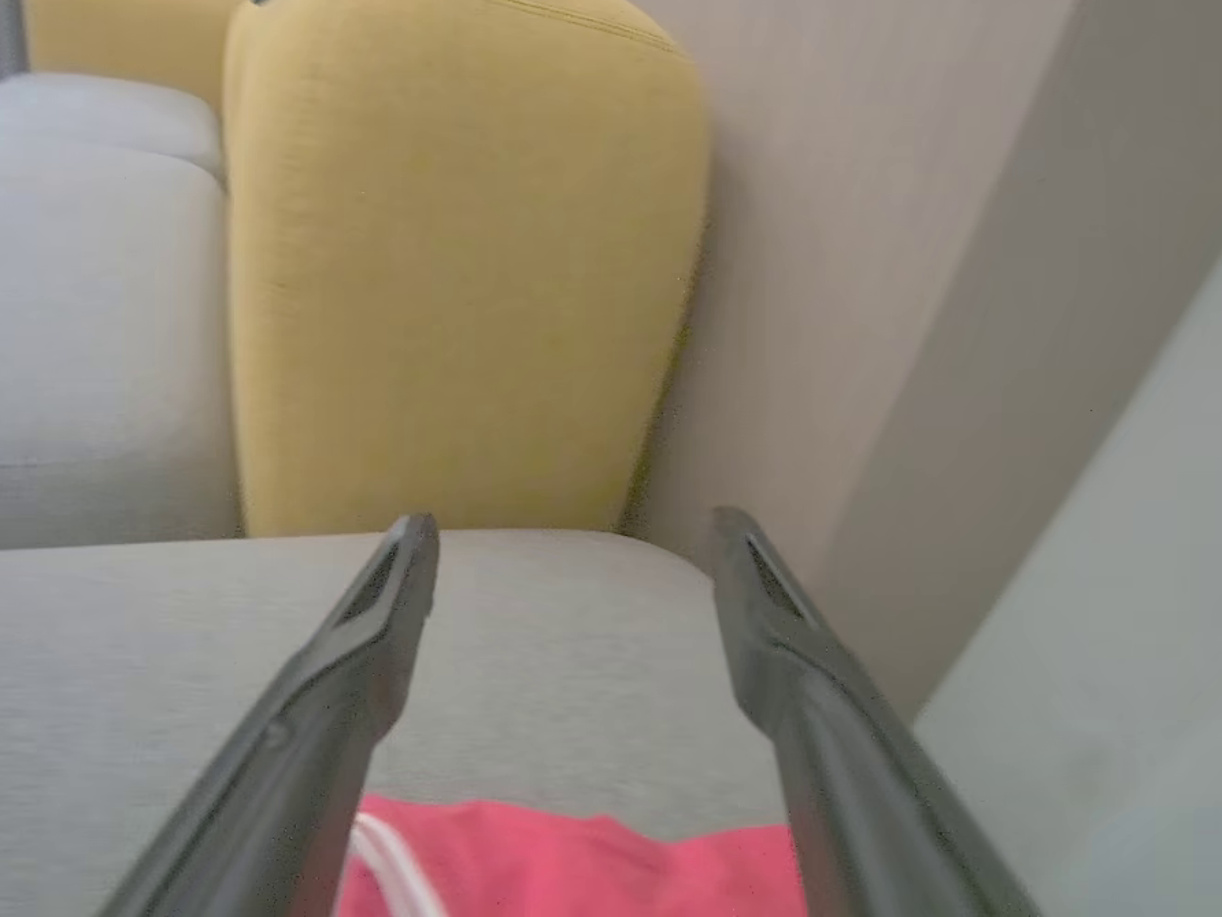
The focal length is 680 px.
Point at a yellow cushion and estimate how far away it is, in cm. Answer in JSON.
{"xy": [469, 126], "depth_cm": 36.6}
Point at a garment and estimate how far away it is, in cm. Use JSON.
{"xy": [481, 857], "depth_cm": 19.5}
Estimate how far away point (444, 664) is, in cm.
30.5
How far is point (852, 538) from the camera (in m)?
0.419
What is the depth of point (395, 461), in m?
0.459
